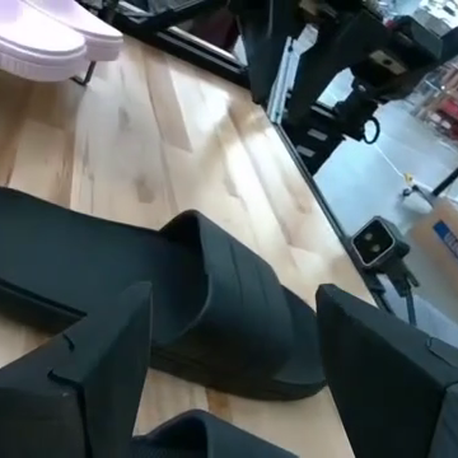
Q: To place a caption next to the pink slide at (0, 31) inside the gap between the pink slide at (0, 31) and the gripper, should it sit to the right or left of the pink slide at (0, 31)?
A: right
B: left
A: A: right
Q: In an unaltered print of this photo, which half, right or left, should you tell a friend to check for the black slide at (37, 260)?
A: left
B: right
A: A: left
